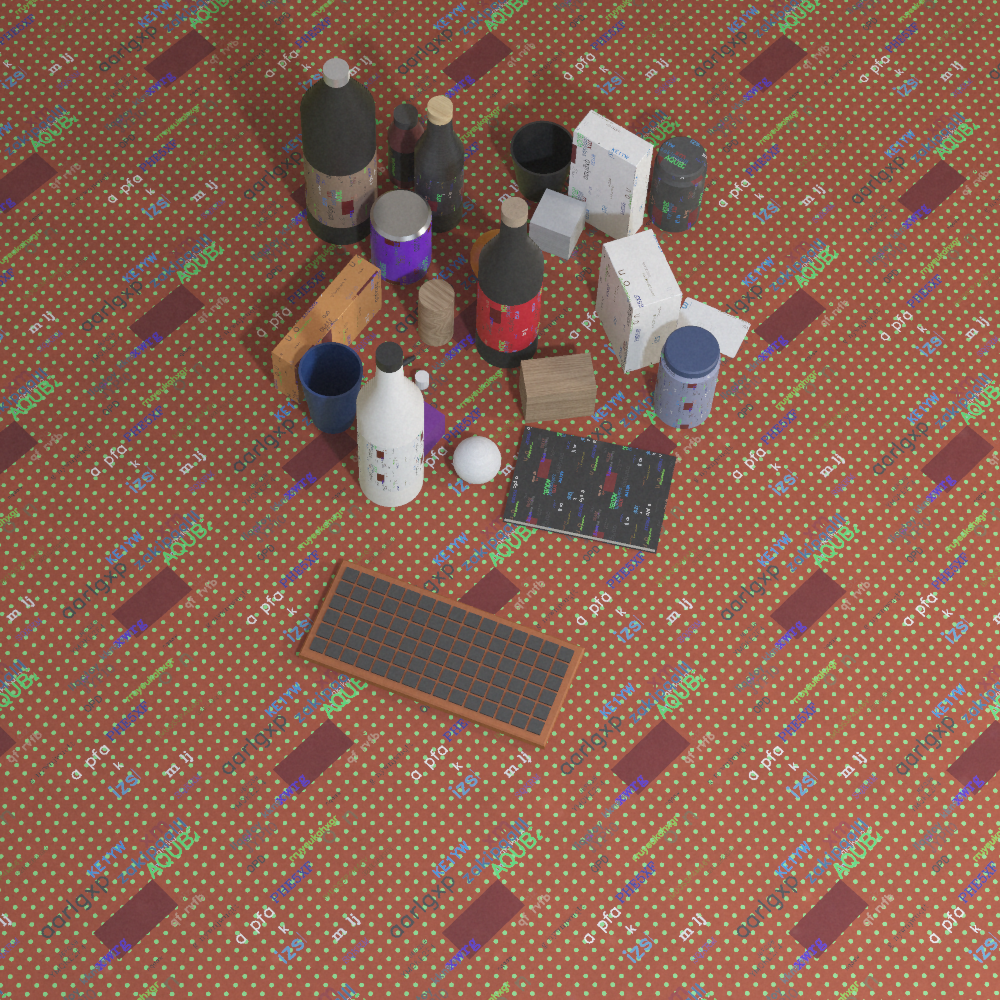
The z-distance from the camera to the book at x=590, y=489 is 3.2 metres.
The distance separating the keyboard at x=442, y=653 and the book at x=590, y=489 is roughly 0.3 metres.
Measured in 3D, the distance from the cylinder at x=436, y=312 to pixel x=22, y=567 is 0.6 metres.
The cylinder at x=436, y=312 lies at roughly 3.3 metres from the camera.
